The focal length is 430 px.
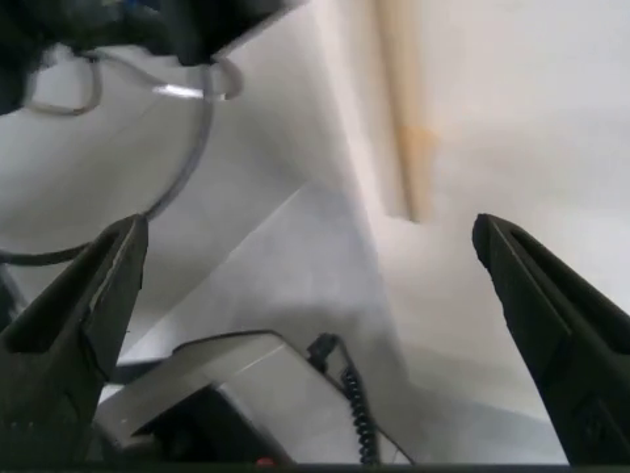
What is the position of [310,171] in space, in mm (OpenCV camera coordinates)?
(-12, -150, 991)

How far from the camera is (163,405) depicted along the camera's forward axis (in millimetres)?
592

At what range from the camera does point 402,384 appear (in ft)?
2.51

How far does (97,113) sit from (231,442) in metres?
0.61

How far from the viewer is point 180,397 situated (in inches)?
23.42

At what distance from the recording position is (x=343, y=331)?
836 millimetres

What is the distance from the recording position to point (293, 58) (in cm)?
73.6

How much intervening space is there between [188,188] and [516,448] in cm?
74.8

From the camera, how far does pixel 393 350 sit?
78.8 cm

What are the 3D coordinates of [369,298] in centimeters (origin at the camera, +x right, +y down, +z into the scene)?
(10.2, 11.9, 83.0)

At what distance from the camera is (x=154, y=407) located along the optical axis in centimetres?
59.1

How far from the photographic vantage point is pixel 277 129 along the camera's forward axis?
0.92 meters

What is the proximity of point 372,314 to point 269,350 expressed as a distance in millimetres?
269

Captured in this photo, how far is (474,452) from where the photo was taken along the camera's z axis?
2.249 ft

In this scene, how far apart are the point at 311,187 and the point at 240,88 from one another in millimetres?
270

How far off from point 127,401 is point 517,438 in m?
0.58

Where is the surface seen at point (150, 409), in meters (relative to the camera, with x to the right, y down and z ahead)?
(-0.233, 0.245, 0.591)
